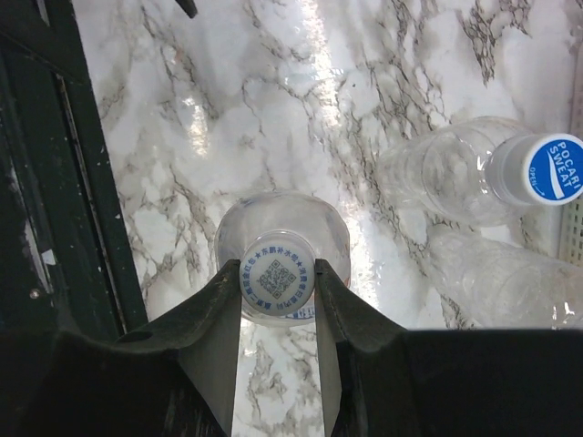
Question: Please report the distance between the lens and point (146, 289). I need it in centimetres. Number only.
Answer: 37.7

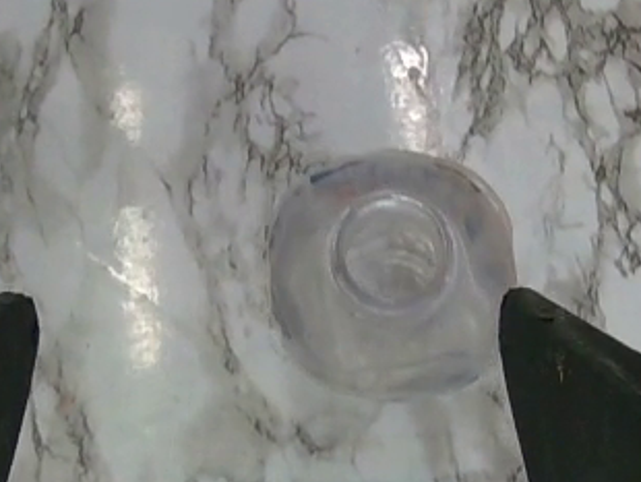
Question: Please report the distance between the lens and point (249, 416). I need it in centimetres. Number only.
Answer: 36.7

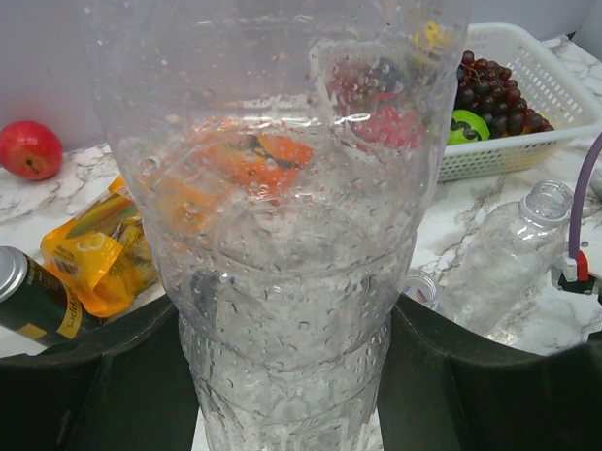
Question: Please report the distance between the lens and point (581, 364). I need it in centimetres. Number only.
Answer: 3.8

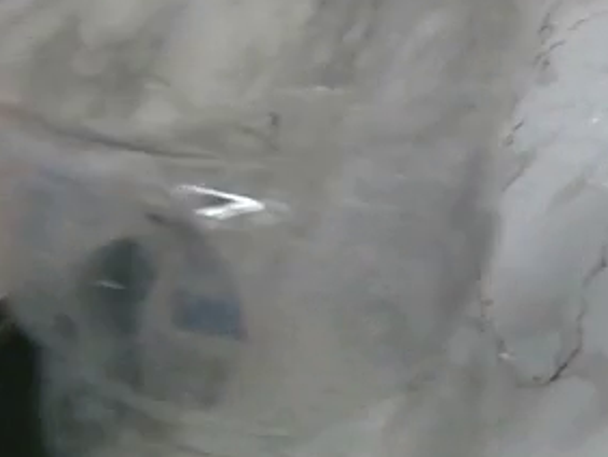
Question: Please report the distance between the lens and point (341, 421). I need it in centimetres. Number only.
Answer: 30.9

